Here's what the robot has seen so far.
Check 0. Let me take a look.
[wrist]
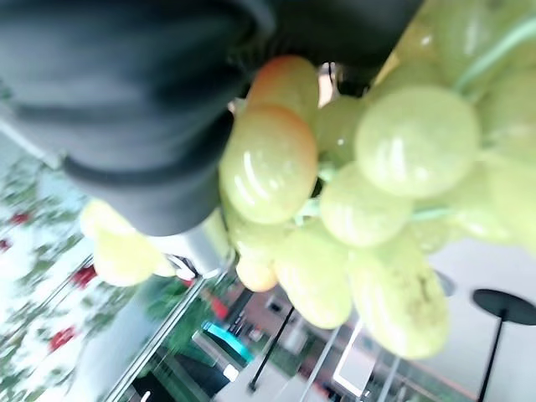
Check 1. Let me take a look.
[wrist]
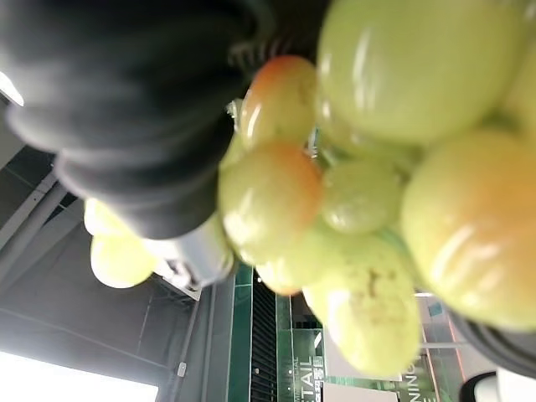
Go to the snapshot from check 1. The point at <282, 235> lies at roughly 6.9 centimetres from the camera.
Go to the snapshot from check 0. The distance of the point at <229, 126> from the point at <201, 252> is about 4.7 centimetres.
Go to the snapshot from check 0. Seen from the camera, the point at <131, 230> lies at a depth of 11.4 centimetres.
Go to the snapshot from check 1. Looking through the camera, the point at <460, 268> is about 6.3 centimetres away.
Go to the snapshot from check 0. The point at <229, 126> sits 7.3 centimetres from the camera.
